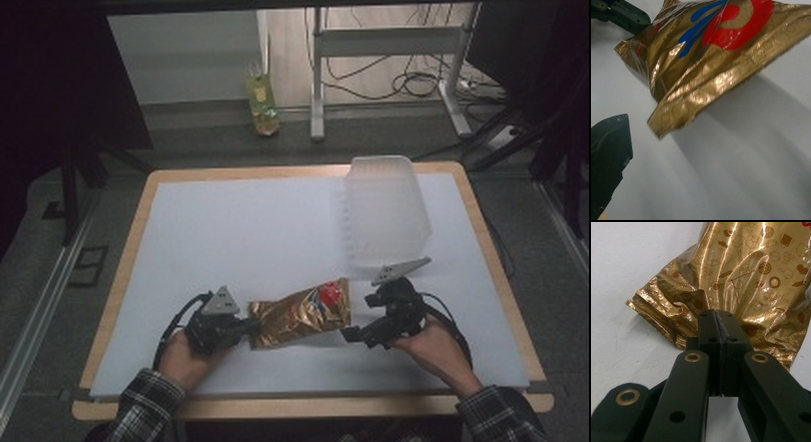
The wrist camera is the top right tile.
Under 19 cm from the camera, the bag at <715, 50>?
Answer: yes
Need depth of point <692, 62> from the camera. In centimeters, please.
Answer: approx. 10.0 cm
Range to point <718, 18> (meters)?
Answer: approx. 0.106 m
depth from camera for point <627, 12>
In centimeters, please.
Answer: approx. 20.5 cm
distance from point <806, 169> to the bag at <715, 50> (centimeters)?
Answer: approx. 9.0 cm
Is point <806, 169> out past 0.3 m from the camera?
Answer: no
